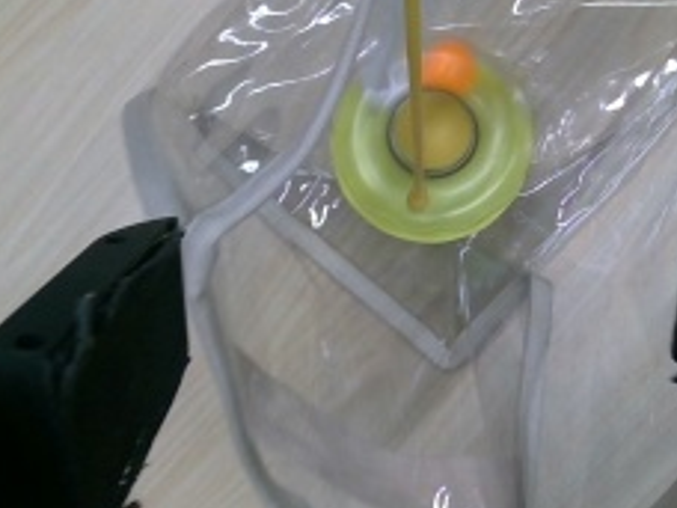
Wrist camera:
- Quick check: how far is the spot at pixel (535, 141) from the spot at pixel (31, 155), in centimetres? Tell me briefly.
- About 25.6 cm apart.
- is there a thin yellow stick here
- yep
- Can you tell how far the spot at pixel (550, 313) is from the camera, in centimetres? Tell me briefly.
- The camera is 31.3 cm from the spot at pixel (550, 313).
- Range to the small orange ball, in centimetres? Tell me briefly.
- That's 27.7 cm.
